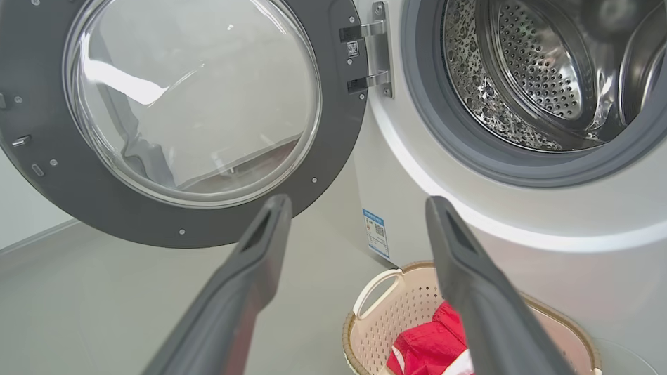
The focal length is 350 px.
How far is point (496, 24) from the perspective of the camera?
1.997ft

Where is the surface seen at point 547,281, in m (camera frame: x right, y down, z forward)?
(0.268, 0.120, 0.432)

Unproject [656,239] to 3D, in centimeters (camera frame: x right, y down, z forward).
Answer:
(30.2, 4.9, 31.1)

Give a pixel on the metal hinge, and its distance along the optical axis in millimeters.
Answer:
[377,48], 459 millimeters

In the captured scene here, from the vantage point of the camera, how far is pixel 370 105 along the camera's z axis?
20.92 inches

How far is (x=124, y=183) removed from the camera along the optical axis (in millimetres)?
407

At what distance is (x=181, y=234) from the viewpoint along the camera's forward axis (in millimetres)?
474

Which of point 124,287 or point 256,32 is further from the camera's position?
point 124,287

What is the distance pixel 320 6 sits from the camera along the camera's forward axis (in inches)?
16.04

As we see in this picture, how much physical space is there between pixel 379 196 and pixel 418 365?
0.902 feet

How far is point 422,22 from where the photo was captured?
405 millimetres

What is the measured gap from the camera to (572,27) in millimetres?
532

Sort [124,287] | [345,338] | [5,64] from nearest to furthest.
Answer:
[5,64], [345,338], [124,287]

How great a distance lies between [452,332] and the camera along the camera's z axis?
1.547ft

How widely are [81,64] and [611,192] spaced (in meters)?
0.55

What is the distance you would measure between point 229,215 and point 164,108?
168mm

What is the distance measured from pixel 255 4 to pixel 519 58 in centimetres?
47.8

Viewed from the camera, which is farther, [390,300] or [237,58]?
[390,300]
